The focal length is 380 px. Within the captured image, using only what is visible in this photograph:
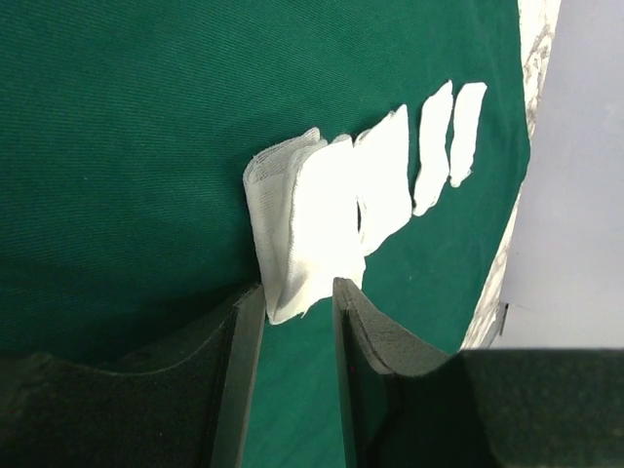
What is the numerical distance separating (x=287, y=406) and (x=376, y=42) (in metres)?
0.176

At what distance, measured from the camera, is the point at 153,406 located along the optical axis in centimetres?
5.1

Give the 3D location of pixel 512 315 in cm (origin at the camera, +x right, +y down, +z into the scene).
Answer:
(39.7, 15.4, 76.7)

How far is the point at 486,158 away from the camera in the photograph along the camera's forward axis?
13.93 inches

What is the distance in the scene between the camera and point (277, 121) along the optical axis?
133mm

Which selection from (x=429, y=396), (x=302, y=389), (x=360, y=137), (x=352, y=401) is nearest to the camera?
(x=429, y=396)

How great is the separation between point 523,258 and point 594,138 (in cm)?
23.8

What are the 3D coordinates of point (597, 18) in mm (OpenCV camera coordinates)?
(342, -269, 461)

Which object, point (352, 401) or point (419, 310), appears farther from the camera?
point (419, 310)

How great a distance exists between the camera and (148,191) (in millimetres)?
101

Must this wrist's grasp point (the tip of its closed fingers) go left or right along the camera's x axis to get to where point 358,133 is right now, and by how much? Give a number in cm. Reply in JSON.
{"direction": "right", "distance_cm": 2.7}

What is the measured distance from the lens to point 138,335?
11.2cm

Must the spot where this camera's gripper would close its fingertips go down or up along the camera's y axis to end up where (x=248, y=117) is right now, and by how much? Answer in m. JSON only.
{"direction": "up", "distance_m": 0.057}

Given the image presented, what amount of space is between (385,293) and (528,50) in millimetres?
323

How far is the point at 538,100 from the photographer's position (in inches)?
19.72

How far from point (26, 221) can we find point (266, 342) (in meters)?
0.101

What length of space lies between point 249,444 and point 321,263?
0.094 metres

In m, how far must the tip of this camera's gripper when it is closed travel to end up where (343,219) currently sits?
0.032

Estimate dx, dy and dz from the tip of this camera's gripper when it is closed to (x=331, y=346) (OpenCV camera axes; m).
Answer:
(0.016, 0.040, 0.061)

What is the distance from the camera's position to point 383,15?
0.537 feet

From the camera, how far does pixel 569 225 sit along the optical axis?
60.6 centimetres

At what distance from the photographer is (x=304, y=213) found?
0.429ft

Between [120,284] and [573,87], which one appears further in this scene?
[573,87]

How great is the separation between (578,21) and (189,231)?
0.575 m

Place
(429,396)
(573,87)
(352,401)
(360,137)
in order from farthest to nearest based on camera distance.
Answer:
1. (573,87)
2. (360,137)
3. (352,401)
4. (429,396)

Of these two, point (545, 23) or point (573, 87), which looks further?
point (573, 87)

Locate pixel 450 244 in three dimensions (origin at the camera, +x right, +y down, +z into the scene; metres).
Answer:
(0.120, 0.004, 0.339)
